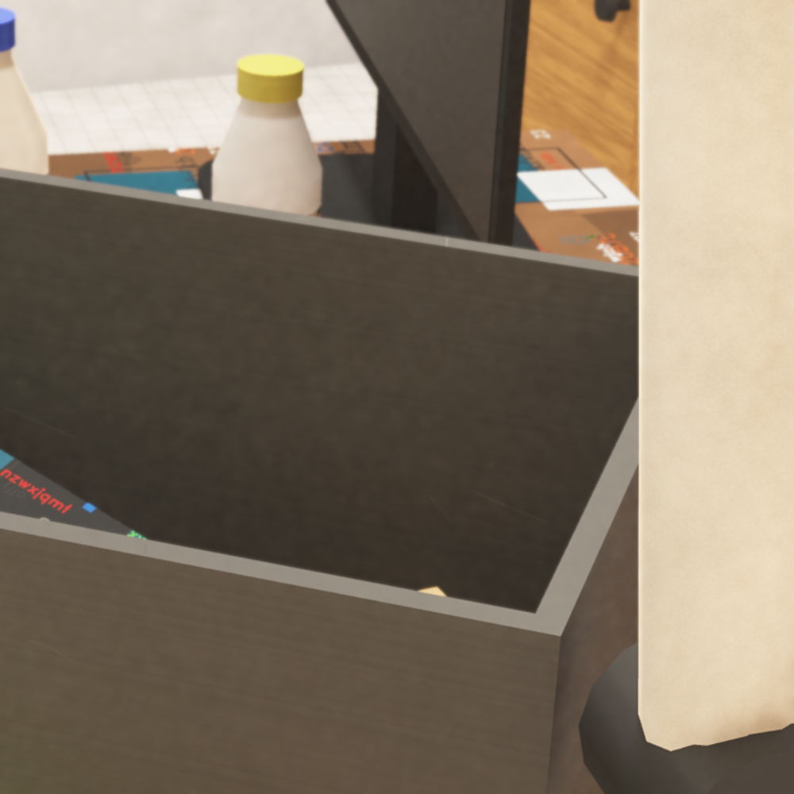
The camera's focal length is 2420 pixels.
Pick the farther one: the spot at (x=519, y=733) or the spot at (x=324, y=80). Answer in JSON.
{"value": "spot at (x=324, y=80)"}
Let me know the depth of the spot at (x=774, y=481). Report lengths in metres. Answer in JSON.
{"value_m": 0.545}
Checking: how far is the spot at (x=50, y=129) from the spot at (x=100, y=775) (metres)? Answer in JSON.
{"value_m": 2.651}
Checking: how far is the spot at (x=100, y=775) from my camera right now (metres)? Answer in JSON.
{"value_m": 0.695}
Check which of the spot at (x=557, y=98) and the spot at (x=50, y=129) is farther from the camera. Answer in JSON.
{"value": "spot at (x=50, y=129)"}
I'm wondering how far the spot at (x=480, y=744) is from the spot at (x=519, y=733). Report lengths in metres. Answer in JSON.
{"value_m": 0.012}
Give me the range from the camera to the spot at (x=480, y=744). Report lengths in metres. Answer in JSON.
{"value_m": 0.654}
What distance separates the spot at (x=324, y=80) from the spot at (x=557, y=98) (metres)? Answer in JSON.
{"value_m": 1.287}
